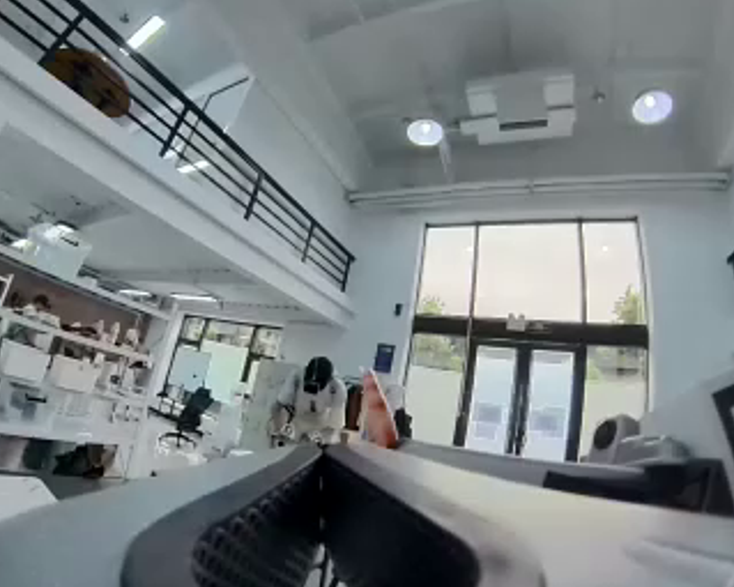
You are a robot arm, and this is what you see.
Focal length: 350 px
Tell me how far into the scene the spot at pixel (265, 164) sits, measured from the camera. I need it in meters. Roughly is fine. 4.30
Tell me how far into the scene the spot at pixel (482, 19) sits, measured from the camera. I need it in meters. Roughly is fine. 3.71
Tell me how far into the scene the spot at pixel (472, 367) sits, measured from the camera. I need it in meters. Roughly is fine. 5.10
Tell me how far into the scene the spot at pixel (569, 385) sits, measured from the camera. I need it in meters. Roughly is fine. 4.55
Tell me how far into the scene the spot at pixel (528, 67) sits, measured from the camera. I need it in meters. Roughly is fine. 4.20
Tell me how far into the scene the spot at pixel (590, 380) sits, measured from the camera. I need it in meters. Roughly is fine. 4.47
